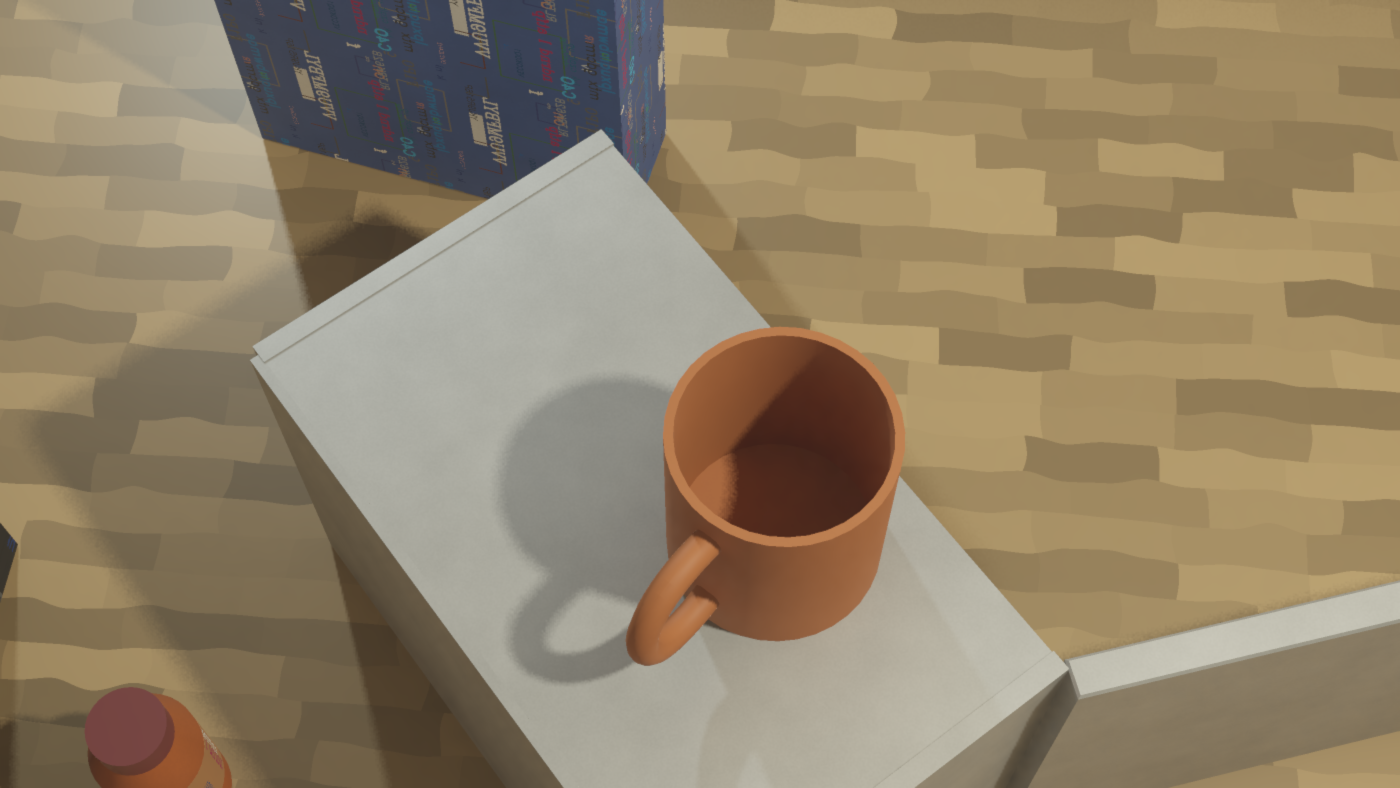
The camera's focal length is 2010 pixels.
Operator: What distance is the bottle at (150, 744) from the camera at?
Robot: approximately 73.9 centimeters
Operator: Could you tell me how far apart the surface at (400, 267) and the mug at (774, 473) really are?
Robot: approximately 15.7 centimeters
Operator: Guess how far the mug at (774, 473) is from the lens.
Robot: approximately 68.6 centimeters
Operator: Which is closer to where the photo was taken from, the surface at (400, 267) or the surface at (1189, 616)?
Robot: the surface at (400, 267)
Operator: Distance of the surface at (18, 148) from the lens?
Robot: approximately 95.4 centimeters
Operator: Is the surface at (146, 698) out past 100 centimeters from the camera?
Robot: no
Operator: Say which is more distant from the camera: the surface at (299, 11) or the surface at (21, 52).
Robot: the surface at (21, 52)
